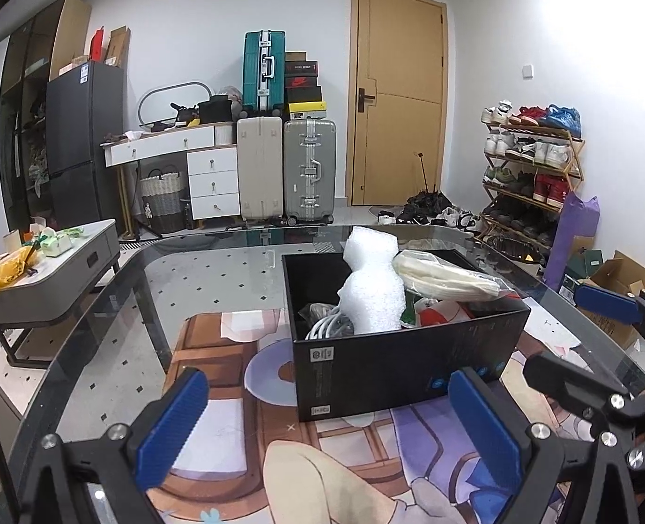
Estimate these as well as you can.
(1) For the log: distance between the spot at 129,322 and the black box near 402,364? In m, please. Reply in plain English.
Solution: A string stretched from the spot at 129,322 to the black box near 402,364 would measure 0.333 metres.
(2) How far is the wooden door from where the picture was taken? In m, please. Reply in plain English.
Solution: The distance from the camera to the wooden door is 2.172 metres.
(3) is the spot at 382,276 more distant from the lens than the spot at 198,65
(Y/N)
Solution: N
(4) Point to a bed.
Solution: I'd need a view that shows the bed, and this one doesn't.
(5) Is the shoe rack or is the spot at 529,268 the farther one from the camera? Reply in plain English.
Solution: Comparing the spot at 529,268 and the shoe rack, the more distant object is the shoe rack.
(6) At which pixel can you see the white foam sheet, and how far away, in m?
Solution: 374,284, 0.183 metres
